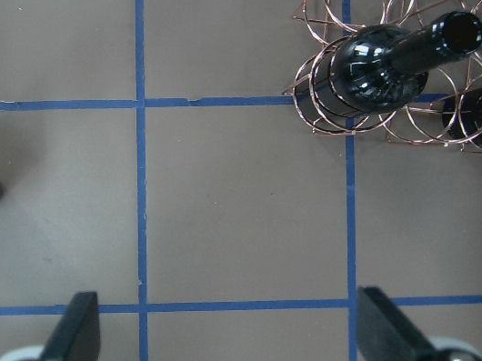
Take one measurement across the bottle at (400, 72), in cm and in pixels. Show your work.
Actual size ≈ 6.4 cm
Endpoints: (392, 24), (406, 104)
Size in pixels = √((406 - 392)² + (104 - 24)²) = 81 px
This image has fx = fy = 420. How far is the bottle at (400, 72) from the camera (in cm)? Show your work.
Distance = focal length × actual size / size in pixels = 420 × 6.4 / 81 = 33.2 cm
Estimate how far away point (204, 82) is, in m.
0.49
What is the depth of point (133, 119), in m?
0.49
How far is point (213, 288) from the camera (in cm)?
48.9
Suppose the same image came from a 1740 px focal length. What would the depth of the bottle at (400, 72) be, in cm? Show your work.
Distance = focal length × actual size / size in pixels = 1740 × 6.4 / 81 = 137.5 cm
